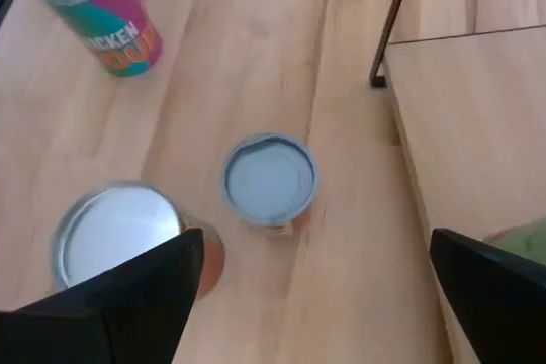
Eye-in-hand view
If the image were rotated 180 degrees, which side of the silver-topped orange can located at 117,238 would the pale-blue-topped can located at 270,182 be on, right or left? Left
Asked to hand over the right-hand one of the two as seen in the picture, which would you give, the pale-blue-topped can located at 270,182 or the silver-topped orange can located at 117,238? The pale-blue-topped can
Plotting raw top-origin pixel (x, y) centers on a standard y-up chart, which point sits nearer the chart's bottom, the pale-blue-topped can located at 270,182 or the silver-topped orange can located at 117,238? The pale-blue-topped can
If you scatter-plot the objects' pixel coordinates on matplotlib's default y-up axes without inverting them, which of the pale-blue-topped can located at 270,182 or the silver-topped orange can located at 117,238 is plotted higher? The silver-topped orange can
